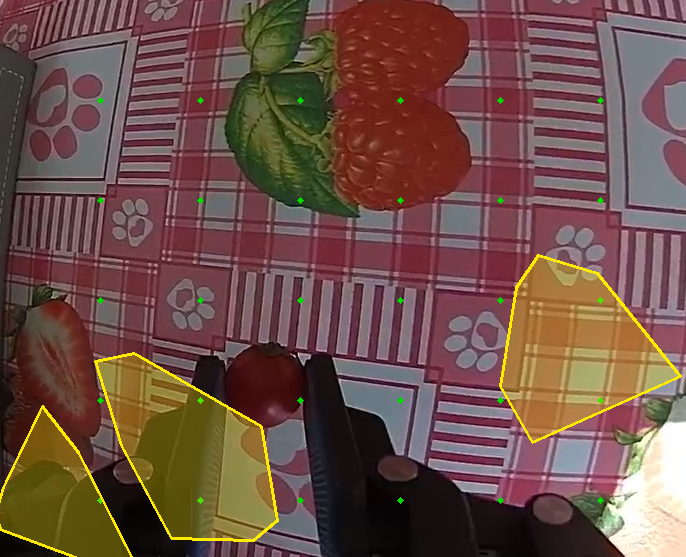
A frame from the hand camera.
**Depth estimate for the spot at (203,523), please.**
7.4 centimeters

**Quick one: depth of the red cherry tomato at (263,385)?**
11.7 centimeters

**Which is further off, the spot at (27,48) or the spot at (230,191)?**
The spot at (27,48)

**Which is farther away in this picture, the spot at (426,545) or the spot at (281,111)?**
The spot at (281,111)

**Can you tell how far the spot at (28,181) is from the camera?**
19.8 centimeters

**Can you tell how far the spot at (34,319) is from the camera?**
19.7 centimeters

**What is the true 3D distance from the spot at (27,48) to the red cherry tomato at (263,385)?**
21.5 centimeters

